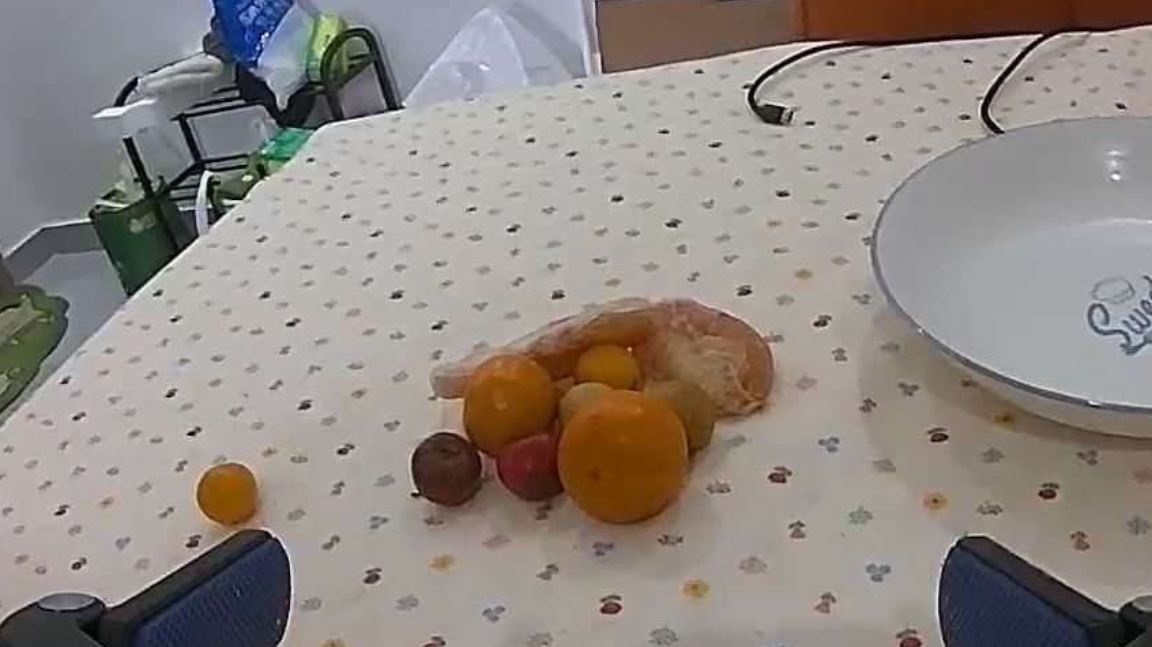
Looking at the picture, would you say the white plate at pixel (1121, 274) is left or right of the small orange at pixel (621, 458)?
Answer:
Right.
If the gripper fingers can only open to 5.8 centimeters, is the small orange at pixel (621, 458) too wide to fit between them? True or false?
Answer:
False.
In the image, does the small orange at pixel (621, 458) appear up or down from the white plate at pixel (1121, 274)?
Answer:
Down.
